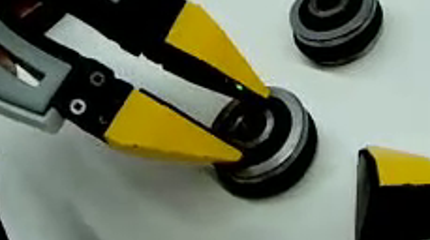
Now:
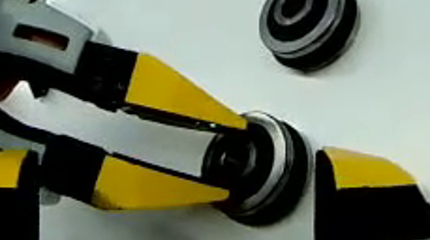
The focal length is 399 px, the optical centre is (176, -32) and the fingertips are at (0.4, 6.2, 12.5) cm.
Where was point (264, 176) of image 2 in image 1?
[276, 147]
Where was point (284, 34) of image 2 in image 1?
[313, 24]
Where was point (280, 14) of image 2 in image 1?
[315, 5]
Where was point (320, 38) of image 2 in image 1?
[347, 34]
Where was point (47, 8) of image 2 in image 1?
out of view
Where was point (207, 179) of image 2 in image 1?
[221, 137]
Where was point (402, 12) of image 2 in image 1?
[425, 33]
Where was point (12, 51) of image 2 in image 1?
out of view
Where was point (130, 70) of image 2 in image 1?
[175, 14]
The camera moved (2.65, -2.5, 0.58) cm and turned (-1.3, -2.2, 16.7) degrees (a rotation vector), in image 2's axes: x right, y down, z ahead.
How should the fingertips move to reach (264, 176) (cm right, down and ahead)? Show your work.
Same point in image 1: (276, 147)
Lens distortion: too large to triangulate
Depth by eye ≈ 12.1 cm
Right of the camera ≈ 3.0 cm
Down from the camera ≈ 7.1 cm
From the fingertips = (right, down, depth) − fingertips = (3.0, 7.1, 12.1) − (0.4, 6.2, 12.5) = (2.6, 0.9, -0.4) cm
Would closing now pinch that exact spot? maybe
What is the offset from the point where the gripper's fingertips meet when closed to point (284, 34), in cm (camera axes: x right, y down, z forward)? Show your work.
Same point in image 1: (313, 24)
Lens distortion: small
Without the rotation = (313, 24) rotated by (1.3, 2.2, -16.7) degrees = (339, -29)
Disparity in y = -29 − 34 = -63 px
Pixels from centre = -29 − (-32) = 3 px
Depth = (focal length × move down − pixels from centre × move ahead) ÷ disparity = (399 × (-2.5) − 3 × 0.58) ÷ (-63) = (-997.5 − 1.74) ÷ (-63) = -999.24 ÷ (-63) = 15.9 cm
Right of the camera ≈ 4.5 cm
Down from the camera ≈ 2.7 cm
From the fingertips = (right, down, depth) − fingertips = (4.5, 2.7, 15.9) − (0.4, 6.2, 12.5) = (4.1, -3.5, 3.4) cm
Would closing now pinch that exact spot? no
